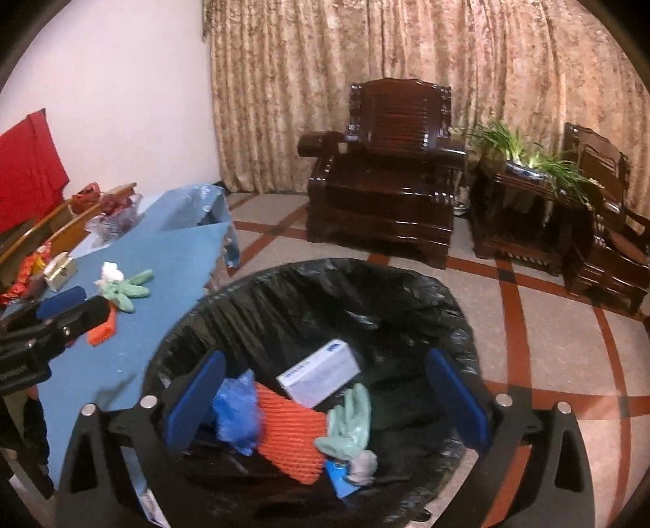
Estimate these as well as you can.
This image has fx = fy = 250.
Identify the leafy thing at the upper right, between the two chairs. It is a green potted plant.
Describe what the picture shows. A two-jawed gripper is held over a black-lined bin containing a box, a glove and other items, with a blue-covered table to the left and dark wooden chairs in front of patterned curtains behind.
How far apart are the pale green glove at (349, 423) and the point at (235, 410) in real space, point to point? 139 millimetres.
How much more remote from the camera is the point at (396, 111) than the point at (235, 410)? 1125 millimetres.
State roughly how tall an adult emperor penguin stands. An adult emperor penguin stands a little over one metre tall.
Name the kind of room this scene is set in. A living room
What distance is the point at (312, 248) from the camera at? 1426 millimetres.
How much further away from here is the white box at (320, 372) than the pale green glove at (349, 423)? 56 millimetres.
